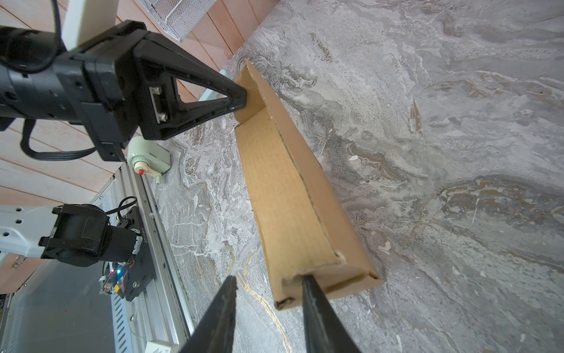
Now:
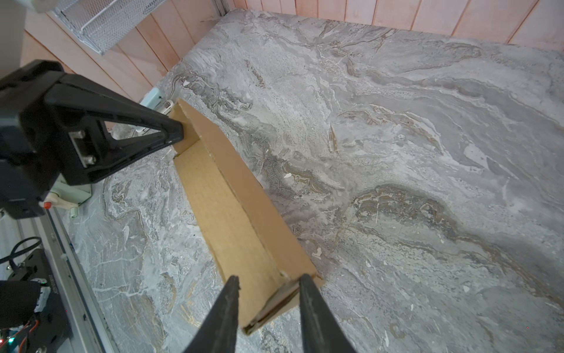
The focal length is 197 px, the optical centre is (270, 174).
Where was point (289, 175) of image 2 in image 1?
[355, 157]
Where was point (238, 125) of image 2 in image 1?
[299, 104]
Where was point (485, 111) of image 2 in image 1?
out of view
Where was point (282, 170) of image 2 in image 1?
[347, 151]
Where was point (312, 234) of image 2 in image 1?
[380, 225]
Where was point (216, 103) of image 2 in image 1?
[278, 82]
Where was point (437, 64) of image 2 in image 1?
out of view
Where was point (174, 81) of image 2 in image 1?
[238, 63]
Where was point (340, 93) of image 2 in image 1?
[431, 59]
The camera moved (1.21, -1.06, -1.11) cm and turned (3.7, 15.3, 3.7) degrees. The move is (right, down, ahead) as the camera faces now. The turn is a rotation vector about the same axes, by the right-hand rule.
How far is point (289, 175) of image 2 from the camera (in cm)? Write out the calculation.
Match in image 1: (355, 157)
Lens distortion: small
With the camera's turn undone = (355, 157) rotated by (-3.7, -15.3, -3.7) degrees = (297, 167)
Disparity in x = 297 - 289 = 8 px, too small to triangulate
Depth ≈ 32.6 cm
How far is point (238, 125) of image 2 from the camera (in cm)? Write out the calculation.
Match in image 1: (299, 104)
Lens distortion: small
With the camera's turn undone = (299, 104) rotated by (-3.7, -15.3, -3.7) degrees = (242, 118)
Disparity in y = 118 - 125 = -7 px, too small to triangulate
Depth ≈ 40.7 cm
